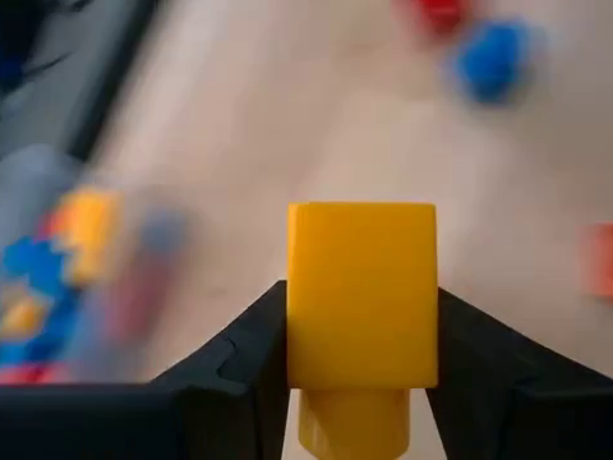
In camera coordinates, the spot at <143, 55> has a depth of 13.9 in.
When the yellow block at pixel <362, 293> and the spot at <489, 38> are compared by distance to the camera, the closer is the yellow block at pixel <362, 293>.
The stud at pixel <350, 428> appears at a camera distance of 3.4 in.
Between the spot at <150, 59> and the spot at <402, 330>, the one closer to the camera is the spot at <402, 330>.
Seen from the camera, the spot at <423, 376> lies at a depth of 3.2 in.
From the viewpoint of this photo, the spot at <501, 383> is 2.4 in away.
